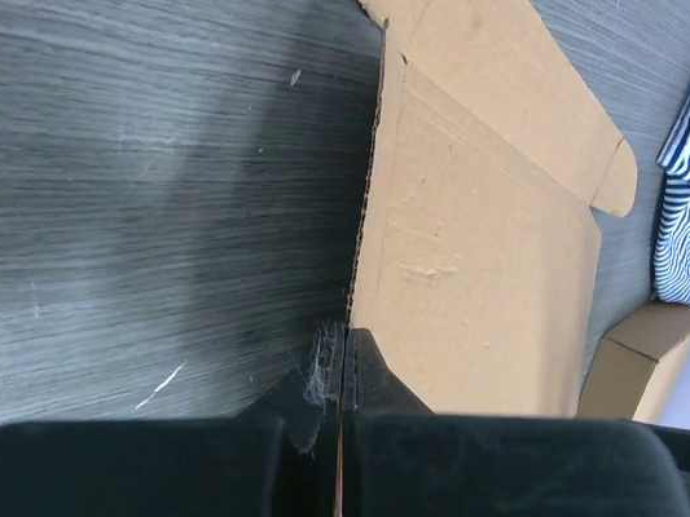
Q: Guess how far the spot at pixel (634, 82) is from the lens.
A: Around 14.7 inches
Q: Quick one: depth of the spot at pixel (62, 43)?
A: Around 5.1 inches
Q: Estimate depth: the spot at pixel (157, 233).
A: Around 6.5 inches
Q: The spot at pixel (594, 294) or the spot at pixel (20, 334), farther from camera?
A: The spot at pixel (594, 294)
Q: Estimate the camera's range to the spot at pixel (517, 43).
A: Around 10.1 inches
Q: More than 2 inches between the camera and the spot at pixel (9, 67)?
A: Yes
